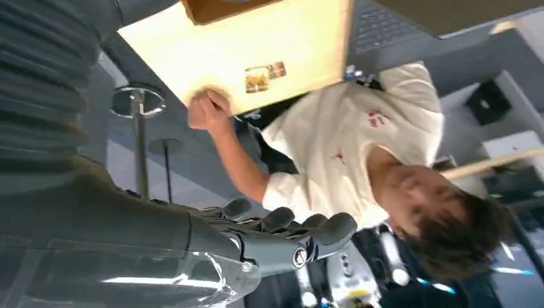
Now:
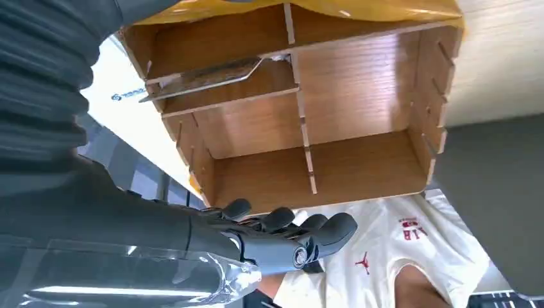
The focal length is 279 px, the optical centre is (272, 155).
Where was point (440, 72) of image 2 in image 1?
out of view
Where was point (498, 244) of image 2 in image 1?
[426, 18]
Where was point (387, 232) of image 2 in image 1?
[356, 125]
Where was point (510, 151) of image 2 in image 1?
out of view
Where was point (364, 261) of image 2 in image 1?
[339, 154]
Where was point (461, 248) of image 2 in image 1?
[420, 123]
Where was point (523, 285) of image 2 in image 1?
[442, 30]
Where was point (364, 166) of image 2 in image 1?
out of view
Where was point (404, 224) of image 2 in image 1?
[370, 114]
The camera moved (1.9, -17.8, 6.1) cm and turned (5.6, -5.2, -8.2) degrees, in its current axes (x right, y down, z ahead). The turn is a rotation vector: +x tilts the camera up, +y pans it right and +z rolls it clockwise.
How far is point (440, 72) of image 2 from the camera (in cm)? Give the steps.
Match in image 1: out of view, so can't triangulate
Depth by eye ~ 18.9 cm
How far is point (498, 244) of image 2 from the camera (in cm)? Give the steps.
Match in image 1: (426, 18)
Lens distortion: small
Corrected for the turn = (426, 18) rotated by (-5.6, 5.2, 8.2) degrees = (471, 69)
Shift in y = 69 - 244 = -175 px
Pixels from centre = 69 - 155 = -86 px
Depth = (focal length * move down - pixels from centre * move ahead) / shift = (279 * (-17.8) - (-86) * 6.1) / (-175) = (-4966.2 - (-524.6)) / (-175) = -4441.6 / (-175) = 25.4 cm
